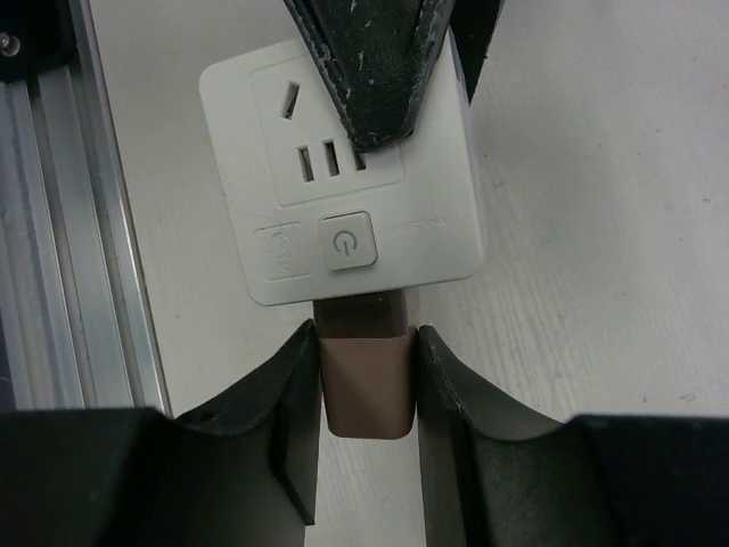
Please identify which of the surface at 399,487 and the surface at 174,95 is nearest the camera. The surface at 399,487
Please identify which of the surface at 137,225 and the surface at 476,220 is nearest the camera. The surface at 476,220
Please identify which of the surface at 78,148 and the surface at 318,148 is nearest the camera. The surface at 318,148
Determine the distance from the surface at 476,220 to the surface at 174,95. 9.8 in
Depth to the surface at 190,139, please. 10.5 in
